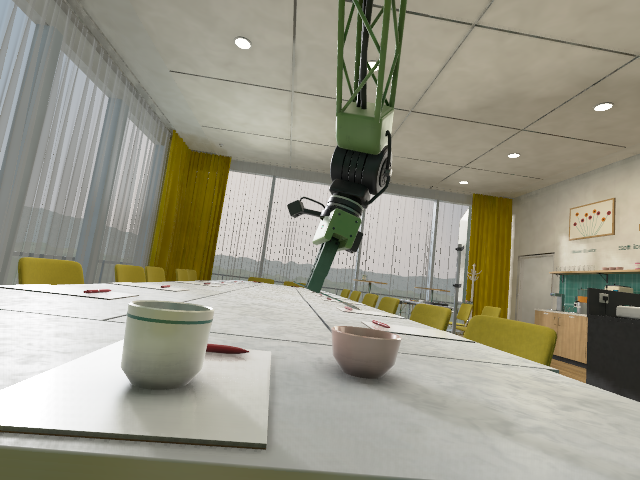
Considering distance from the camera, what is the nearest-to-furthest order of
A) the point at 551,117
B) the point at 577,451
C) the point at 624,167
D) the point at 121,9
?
the point at 577,451, the point at 121,9, the point at 551,117, the point at 624,167

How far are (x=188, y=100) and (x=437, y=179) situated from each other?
219.29 inches

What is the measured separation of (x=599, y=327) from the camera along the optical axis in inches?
117.23

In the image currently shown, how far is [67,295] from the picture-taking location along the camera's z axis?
3.046ft

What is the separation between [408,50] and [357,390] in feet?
14.226

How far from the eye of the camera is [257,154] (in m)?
7.922

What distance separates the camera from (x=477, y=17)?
335.0 cm

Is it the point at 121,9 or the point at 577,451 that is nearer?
the point at 577,451

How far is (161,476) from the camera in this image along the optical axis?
0.208 meters

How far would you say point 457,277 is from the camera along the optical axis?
12.827ft

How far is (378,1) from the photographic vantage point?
330.6 centimetres

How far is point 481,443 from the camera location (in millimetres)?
291

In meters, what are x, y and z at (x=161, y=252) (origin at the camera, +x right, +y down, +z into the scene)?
(-3.295, 0.260, 7.157)

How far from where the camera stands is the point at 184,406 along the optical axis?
28.2cm

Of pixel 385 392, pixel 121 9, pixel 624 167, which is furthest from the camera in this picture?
pixel 624 167

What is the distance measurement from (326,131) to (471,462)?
6392 mm

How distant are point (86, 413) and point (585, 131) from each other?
669.5 cm

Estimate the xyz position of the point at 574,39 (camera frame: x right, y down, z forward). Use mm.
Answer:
(2567, -2023, 3472)

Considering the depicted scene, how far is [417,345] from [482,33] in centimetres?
389.7

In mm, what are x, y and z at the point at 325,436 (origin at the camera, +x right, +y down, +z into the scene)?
(4, 153, 268)

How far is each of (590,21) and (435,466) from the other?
175.77 inches

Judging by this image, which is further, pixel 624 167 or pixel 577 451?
pixel 624 167

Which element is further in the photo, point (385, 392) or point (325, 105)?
point (325, 105)
